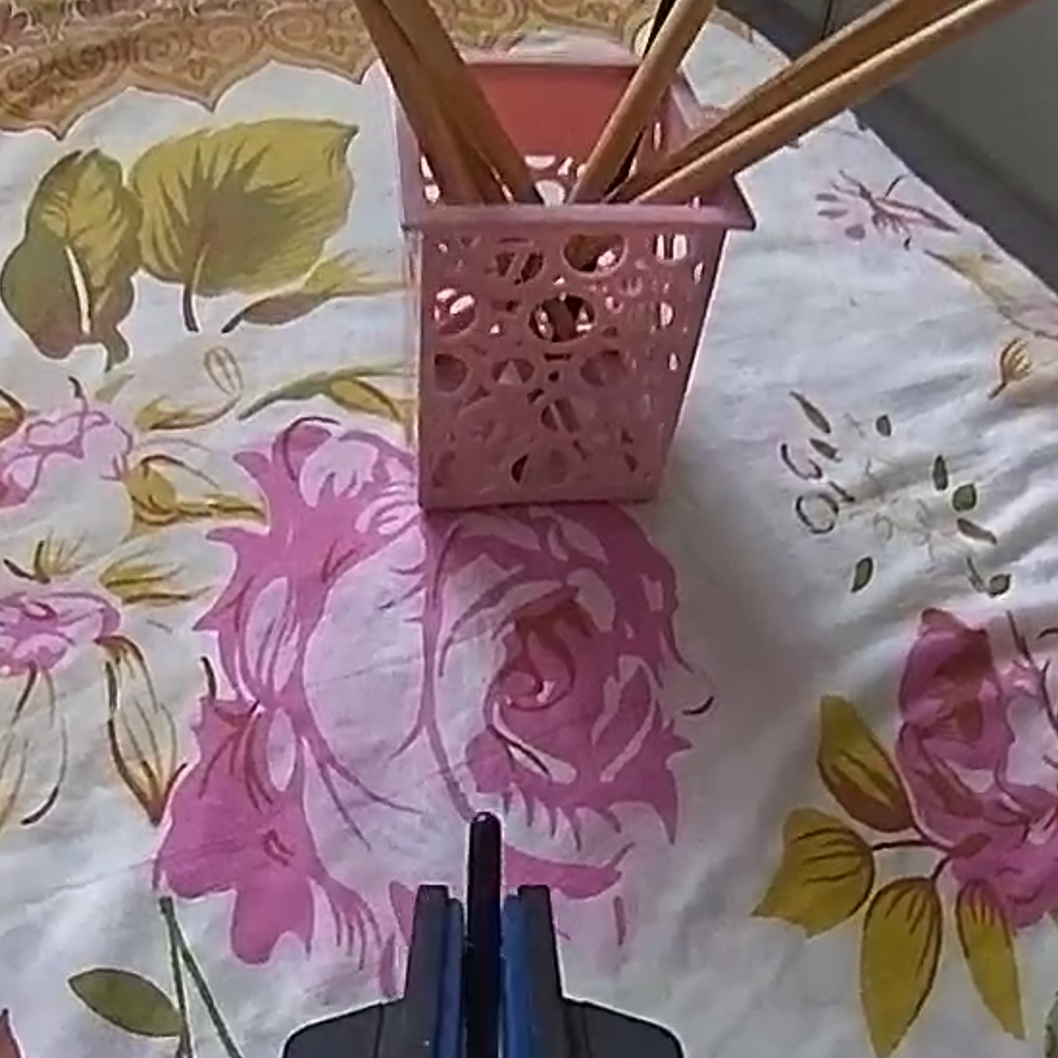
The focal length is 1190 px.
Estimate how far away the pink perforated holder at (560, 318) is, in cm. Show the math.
Physical span ≈ 7.0 cm
Edges: (412, 285), (716, 272)
Span in pixels = √((716 − 412)² + (285 − 272)²) = 304 px
Depth = focal length × physical span ÷ span in pixels = 1190 × 7.0 ÷ 304 = 27.4 cm
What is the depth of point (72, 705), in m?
0.281
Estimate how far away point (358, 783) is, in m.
0.274
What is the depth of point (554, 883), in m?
0.263
